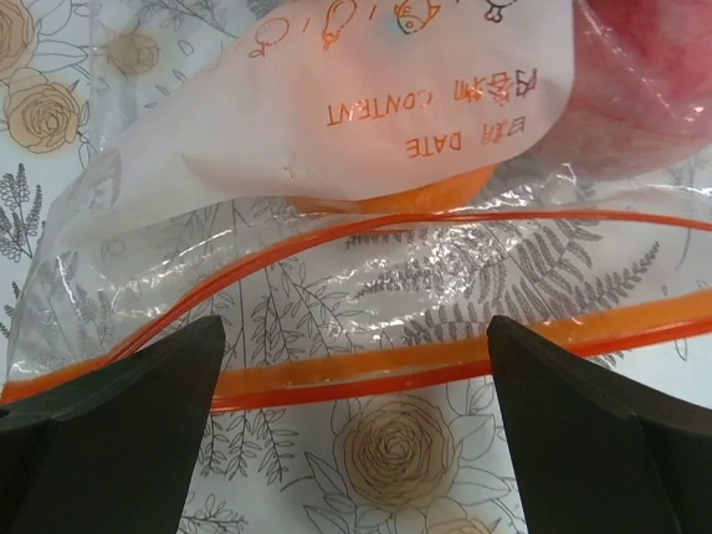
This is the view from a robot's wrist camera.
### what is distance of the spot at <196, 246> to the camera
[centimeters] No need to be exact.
17 cm

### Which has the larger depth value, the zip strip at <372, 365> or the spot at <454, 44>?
the zip strip at <372, 365>

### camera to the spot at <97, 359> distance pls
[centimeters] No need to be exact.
16 cm

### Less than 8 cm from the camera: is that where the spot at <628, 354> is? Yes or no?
no

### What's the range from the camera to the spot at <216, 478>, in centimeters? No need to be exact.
16 cm

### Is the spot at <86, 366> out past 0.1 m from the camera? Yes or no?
yes

